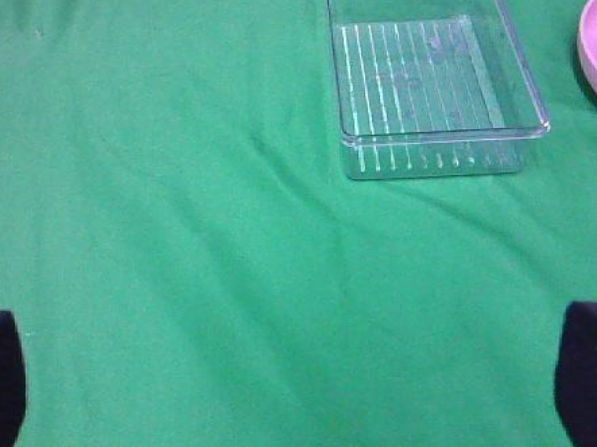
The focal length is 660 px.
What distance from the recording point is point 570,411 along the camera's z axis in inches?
4.74

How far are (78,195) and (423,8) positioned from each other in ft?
1.054

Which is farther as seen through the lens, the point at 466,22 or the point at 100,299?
the point at 466,22

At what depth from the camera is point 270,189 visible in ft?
1.486

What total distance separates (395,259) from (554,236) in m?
0.103

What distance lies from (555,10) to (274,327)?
378 millimetres

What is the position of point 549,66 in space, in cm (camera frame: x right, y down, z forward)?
(19.7, -12.4, 52.2)

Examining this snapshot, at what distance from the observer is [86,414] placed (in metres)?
0.365

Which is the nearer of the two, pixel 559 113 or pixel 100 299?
pixel 100 299

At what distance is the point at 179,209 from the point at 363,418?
180 mm

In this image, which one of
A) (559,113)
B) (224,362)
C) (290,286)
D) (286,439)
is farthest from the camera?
(559,113)

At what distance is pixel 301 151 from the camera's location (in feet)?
1.553

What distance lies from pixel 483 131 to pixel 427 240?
78 mm

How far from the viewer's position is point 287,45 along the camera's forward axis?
1.779 ft

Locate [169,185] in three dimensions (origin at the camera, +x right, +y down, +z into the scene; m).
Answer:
(-0.089, -0.027, 0.457)

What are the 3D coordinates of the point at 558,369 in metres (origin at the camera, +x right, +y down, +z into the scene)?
(0.047, 0.026, 0.124)

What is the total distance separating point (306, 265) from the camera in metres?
0.416

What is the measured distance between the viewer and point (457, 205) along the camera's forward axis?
44.3 centimetres

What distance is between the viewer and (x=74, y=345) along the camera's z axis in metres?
0.388

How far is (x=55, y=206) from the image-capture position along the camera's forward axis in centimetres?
44.7

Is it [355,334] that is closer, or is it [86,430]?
[86,430]

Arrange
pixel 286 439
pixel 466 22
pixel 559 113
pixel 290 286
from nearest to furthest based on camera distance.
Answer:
pixel 286 439, pixel 290 286, pixel 559 113, pixel 466 22

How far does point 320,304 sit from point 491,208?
0.443 ft
